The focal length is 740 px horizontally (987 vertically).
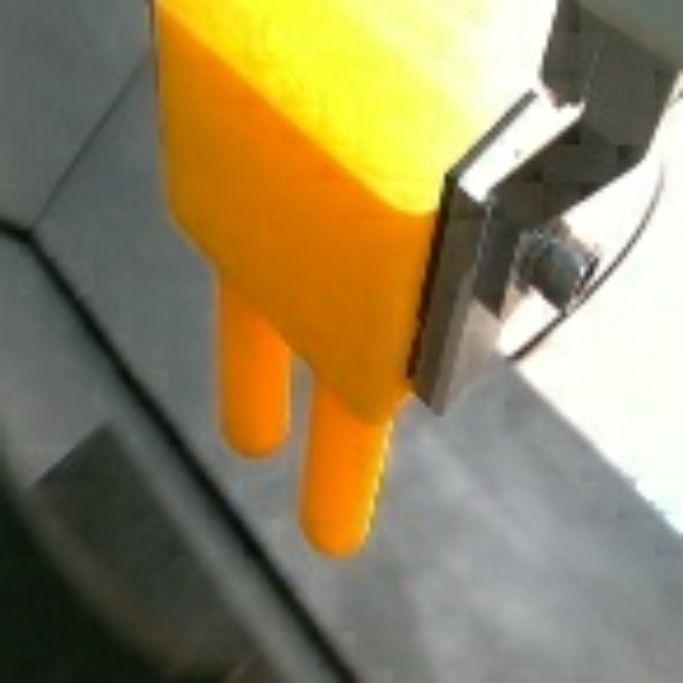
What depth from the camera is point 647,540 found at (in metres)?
0.43

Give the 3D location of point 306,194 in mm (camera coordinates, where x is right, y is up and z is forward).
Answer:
(-6, 18, 123)

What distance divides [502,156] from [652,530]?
0.37 m

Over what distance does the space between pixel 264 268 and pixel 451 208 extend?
4.2 centimetres

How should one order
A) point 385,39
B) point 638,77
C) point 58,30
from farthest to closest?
point 58,30, point 385,39, point 638,77

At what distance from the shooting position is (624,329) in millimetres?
562

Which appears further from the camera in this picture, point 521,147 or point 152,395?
point 152,395

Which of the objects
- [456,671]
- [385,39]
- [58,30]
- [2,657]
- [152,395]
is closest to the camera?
[385,39]

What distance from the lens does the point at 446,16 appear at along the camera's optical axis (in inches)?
5.34

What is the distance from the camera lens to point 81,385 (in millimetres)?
386

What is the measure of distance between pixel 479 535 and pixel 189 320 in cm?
19.8

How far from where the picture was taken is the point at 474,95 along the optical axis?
0.12 m

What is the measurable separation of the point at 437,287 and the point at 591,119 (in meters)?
0.03

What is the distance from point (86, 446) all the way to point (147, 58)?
1.252ft

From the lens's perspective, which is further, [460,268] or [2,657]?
[2,657]

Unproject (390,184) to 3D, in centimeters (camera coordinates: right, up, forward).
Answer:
(0.7, 1.8, 11.3)

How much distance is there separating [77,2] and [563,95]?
19.50 inches

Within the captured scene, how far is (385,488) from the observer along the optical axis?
1.363 feet

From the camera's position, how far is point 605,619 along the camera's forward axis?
0.40 metres

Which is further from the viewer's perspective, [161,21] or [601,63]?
[161,21]

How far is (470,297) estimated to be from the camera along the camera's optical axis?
119 mm

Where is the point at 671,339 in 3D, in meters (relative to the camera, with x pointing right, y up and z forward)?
(0.234, 0.001, 0.549)

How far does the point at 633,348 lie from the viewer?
1.829ft
